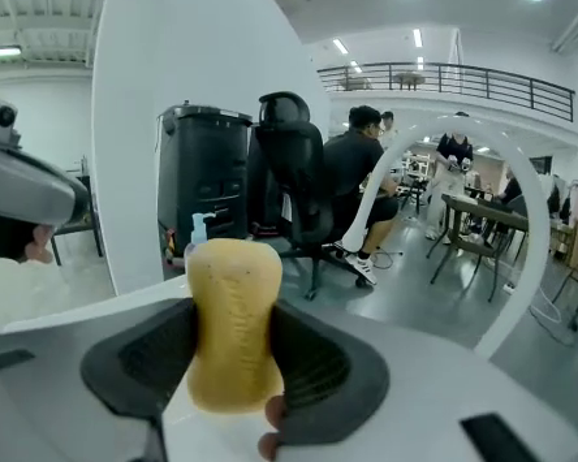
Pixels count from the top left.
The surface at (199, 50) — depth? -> 44.1 inches
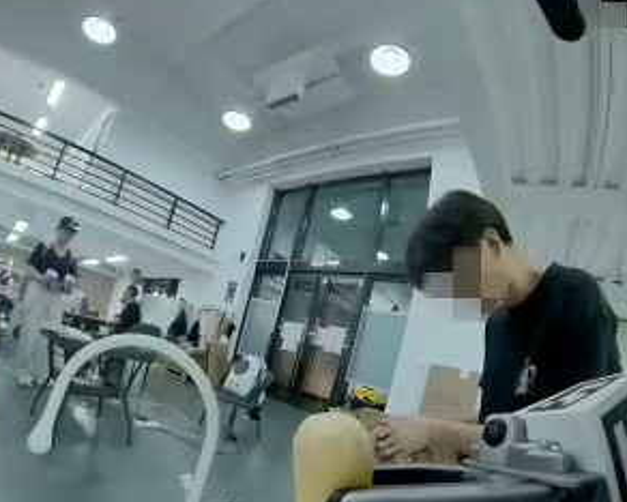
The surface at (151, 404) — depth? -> 106.0 inches
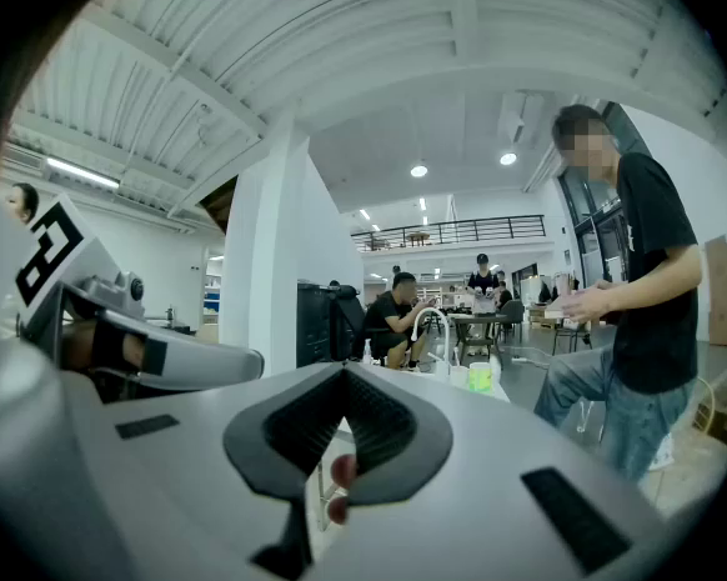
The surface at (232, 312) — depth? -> 60.4 inches
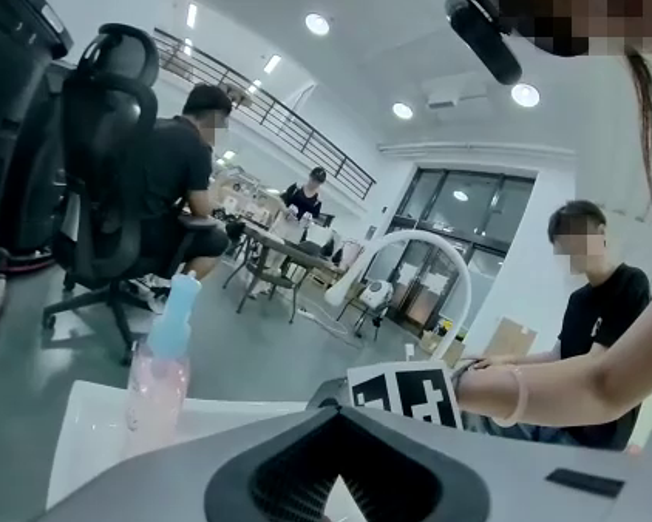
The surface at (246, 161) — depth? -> 222.9 inches
